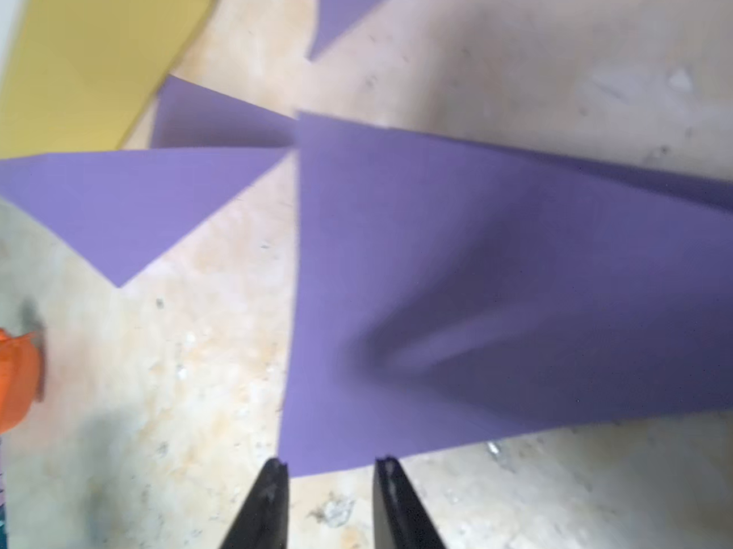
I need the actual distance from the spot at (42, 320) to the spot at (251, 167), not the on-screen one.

About 36.9 cm.

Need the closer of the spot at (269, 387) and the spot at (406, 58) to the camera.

The spot at (406, 58).

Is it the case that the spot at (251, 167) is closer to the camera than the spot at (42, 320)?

Yes.

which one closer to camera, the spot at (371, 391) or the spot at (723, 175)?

The spot at (723, 175).

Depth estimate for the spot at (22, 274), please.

About 41.3 cm.

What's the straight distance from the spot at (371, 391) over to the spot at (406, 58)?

About 11.3 cm.

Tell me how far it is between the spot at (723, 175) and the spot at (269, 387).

About 16.5 cm.

